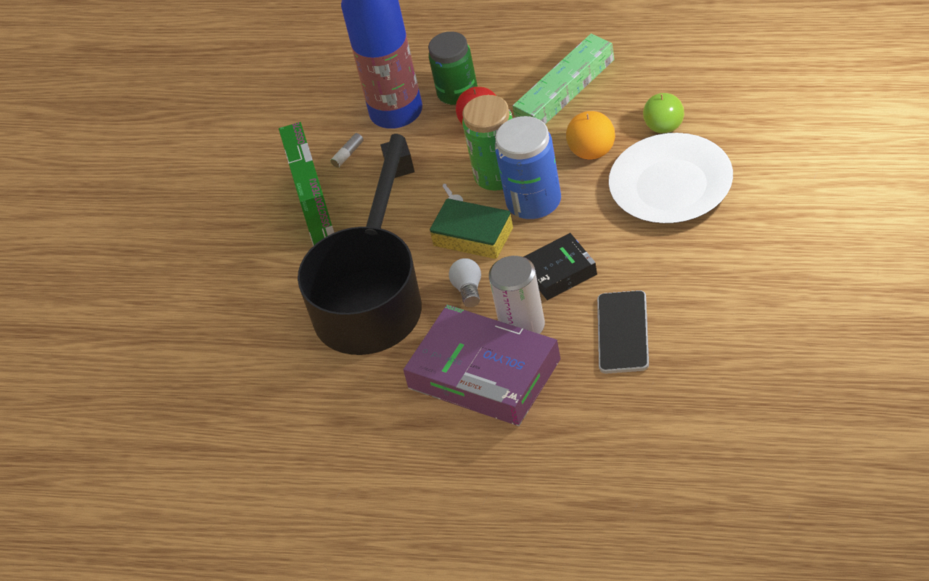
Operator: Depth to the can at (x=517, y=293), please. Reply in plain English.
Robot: The can at (x=517, y=293) has a depth from the camera of 2.93 metres.
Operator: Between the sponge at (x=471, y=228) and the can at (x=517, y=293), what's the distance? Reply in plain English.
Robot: Between the sponge at (x=471, y=228) and the can at (x=517, y=293), the distance is 0.23 metres.
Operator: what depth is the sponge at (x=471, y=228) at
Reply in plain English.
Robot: The photo places the sponge at (x=471, y=228) at a depth of 3.12 metres.
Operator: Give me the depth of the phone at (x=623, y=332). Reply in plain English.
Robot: The z-distance from the camera to the phone at (x=623, y=332) is 2.98 metres.
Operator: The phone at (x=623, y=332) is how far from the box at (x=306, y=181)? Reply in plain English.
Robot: The box at (x=306, y=181) and the phone at (x=623, y=332) are 0.54 metres apart.
